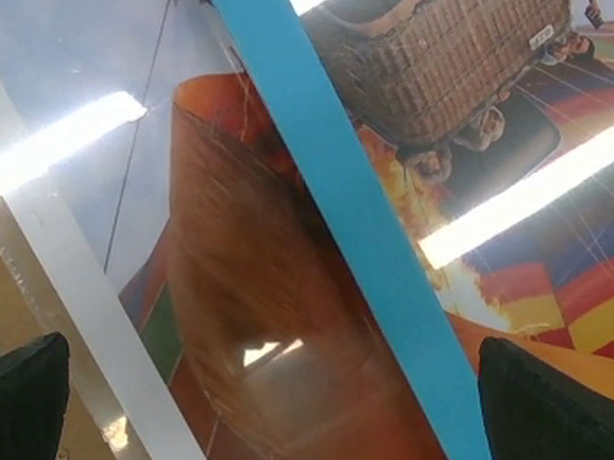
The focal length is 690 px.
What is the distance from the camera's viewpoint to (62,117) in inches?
8.42

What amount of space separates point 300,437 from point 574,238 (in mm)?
116

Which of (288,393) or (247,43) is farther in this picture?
(288,393)

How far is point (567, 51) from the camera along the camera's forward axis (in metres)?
0.230

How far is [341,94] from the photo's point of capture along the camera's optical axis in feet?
0.728

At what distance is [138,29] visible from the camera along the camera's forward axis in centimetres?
21.3

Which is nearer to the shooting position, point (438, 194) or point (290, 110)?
point (290, 110)

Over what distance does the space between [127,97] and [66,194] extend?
36mm

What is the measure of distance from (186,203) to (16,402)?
4.31 inches

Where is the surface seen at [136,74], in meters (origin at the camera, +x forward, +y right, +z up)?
(0.215, -0.052, 0.048)

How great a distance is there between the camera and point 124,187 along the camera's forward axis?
218 millimetres

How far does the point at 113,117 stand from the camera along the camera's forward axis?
21.6cm

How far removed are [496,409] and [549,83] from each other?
0.135m

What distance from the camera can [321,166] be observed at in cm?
20.2

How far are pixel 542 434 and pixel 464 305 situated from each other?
0.128m

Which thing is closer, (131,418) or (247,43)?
(247,43)

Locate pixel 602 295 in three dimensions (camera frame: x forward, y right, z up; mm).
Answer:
(240, 103, -23)

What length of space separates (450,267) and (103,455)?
0.132 meters

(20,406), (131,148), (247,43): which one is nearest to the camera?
(20,406)

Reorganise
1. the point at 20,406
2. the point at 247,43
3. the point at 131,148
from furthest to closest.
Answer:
the point at 131,148, the point at 247,43, the point at 20,406

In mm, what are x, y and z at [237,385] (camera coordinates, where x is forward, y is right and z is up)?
(229, -23, -52)

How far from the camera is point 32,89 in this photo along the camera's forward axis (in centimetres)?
21.2

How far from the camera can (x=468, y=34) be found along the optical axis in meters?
0.225
